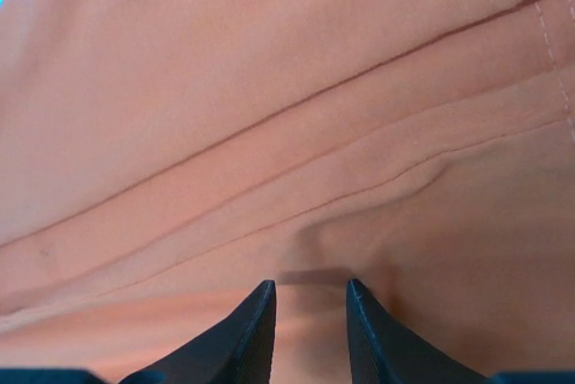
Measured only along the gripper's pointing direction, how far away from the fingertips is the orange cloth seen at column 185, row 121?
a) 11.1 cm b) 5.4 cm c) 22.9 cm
b)
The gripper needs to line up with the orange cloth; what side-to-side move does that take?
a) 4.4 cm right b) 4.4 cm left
b)
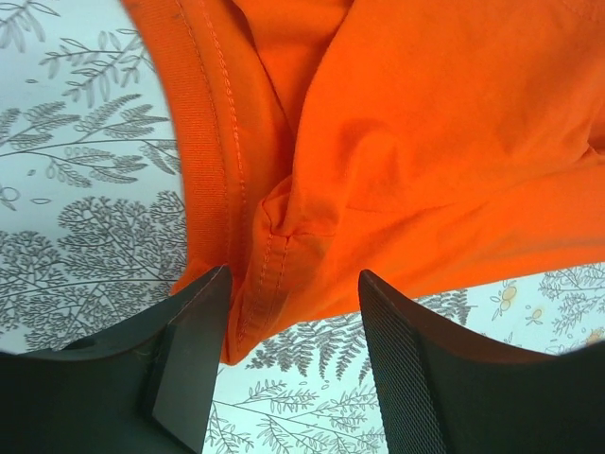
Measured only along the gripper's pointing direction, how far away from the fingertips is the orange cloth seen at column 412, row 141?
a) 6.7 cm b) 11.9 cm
a)
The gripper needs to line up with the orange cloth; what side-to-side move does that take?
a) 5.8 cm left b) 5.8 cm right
b)
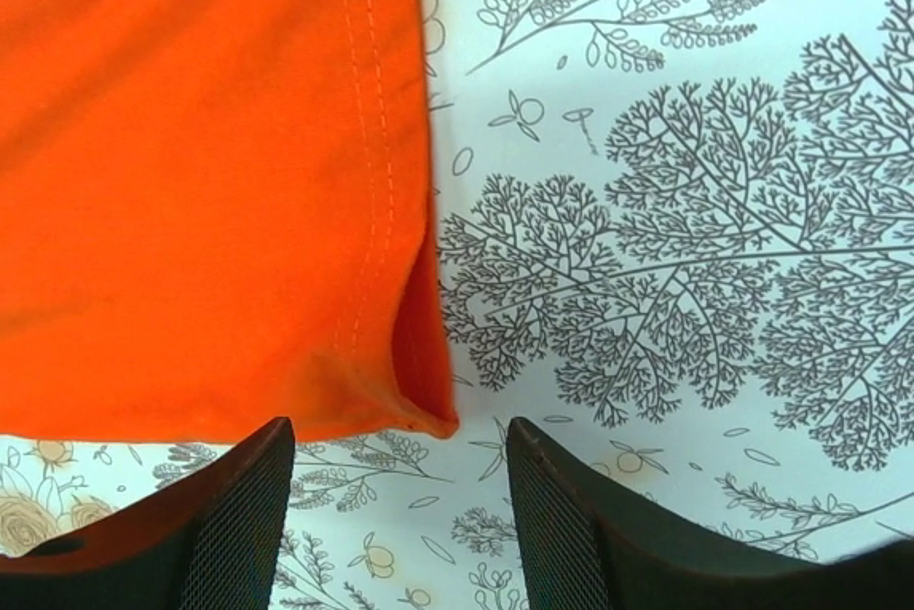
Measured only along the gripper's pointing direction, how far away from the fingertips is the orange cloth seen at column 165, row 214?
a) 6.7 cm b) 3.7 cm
a)
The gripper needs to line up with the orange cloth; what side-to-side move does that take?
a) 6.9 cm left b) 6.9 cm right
a)
